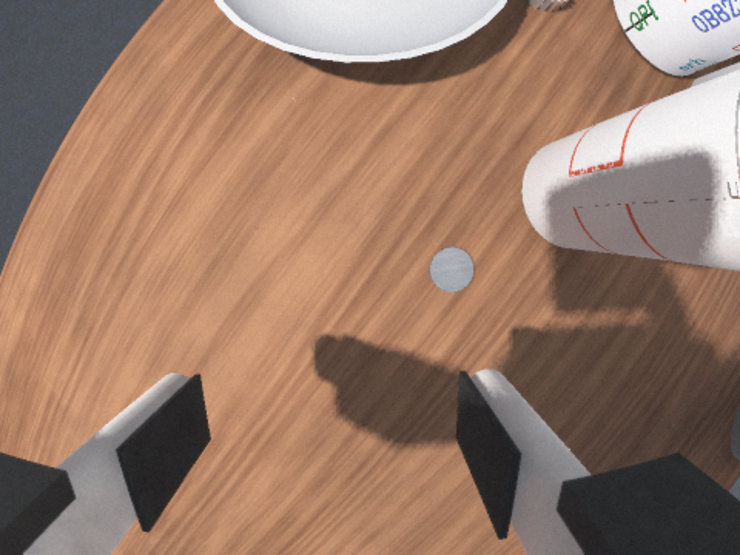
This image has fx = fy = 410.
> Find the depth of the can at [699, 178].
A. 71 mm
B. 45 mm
A
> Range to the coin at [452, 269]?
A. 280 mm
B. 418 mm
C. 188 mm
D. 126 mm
C
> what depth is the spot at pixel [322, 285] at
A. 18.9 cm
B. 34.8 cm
A
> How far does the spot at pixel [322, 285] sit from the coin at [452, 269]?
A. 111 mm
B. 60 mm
B
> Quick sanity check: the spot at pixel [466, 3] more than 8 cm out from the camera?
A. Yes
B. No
A
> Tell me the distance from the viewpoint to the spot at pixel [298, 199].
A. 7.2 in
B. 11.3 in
A
